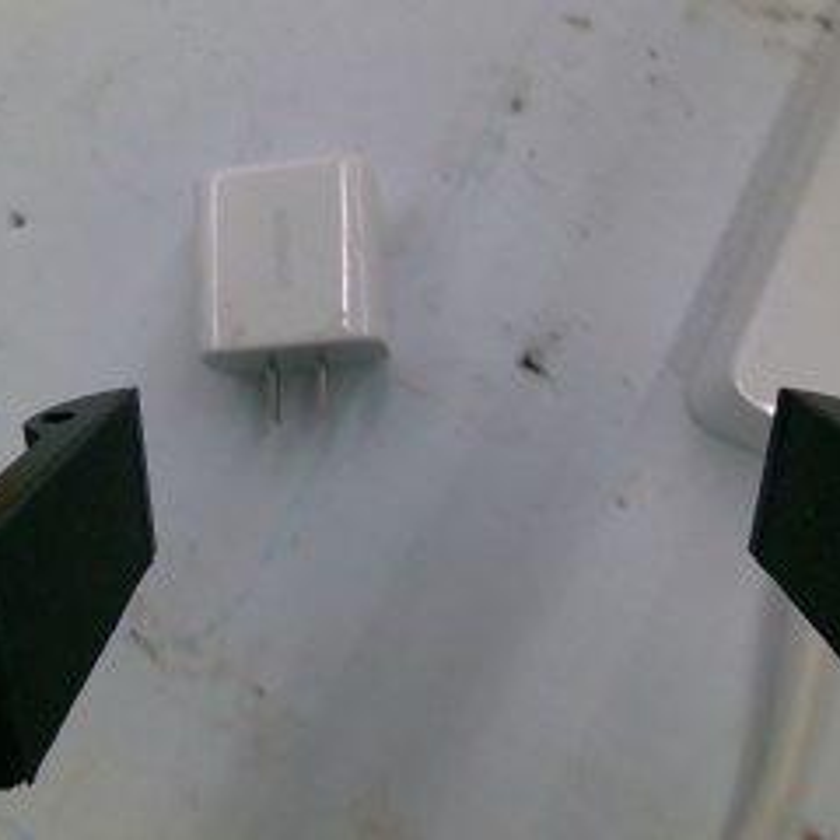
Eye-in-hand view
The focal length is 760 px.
open gripper how much for the adapter?

roughly 45 mm

Guess how far the adapter is from the lens.

Roughly 186 mm.

